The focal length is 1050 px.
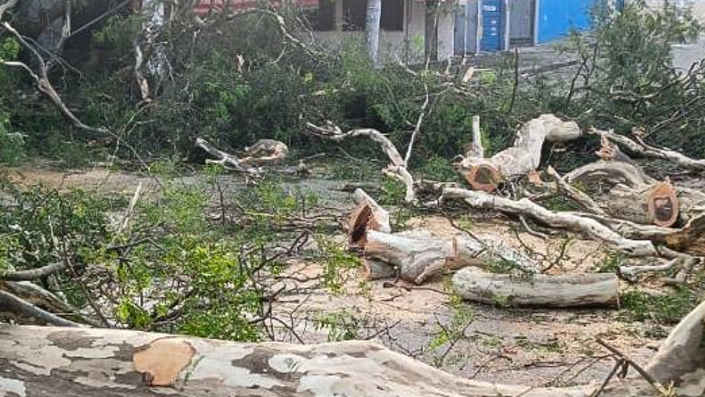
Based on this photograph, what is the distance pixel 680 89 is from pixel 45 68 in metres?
7.03

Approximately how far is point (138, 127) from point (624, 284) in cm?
664

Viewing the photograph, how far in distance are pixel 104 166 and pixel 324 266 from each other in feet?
19.0

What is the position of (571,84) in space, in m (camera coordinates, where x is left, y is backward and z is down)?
(-2.39, -11.83, -1.25)

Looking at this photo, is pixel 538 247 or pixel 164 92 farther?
pixel 164 92

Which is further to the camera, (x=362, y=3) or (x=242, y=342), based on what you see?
(x=362, y=3)

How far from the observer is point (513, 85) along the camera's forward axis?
11858mm

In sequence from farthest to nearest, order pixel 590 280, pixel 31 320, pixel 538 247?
pixel 538 247 → pixel 590 280 → pixel 31 320

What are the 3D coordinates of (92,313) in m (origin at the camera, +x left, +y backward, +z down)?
(0.99, -3.96, 0.44)

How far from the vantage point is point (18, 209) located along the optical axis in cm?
435

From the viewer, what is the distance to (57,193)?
4.60 meters

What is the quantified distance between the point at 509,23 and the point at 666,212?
26.8m

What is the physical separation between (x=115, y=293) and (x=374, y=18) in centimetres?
1530

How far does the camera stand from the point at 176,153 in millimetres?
10912

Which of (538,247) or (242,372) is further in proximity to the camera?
(538,247)

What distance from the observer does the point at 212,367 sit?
3.02 meters

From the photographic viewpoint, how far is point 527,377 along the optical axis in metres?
4.81

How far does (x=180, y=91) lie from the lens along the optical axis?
11957mm

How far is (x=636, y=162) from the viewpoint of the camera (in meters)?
11.4

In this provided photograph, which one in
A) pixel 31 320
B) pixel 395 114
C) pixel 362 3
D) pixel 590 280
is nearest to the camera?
pixel 31 320

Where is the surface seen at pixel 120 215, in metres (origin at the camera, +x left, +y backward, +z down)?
(1.71, -7.66, 0.12)

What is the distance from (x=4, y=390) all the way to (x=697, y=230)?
5.47 meters

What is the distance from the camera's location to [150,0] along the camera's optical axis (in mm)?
12838
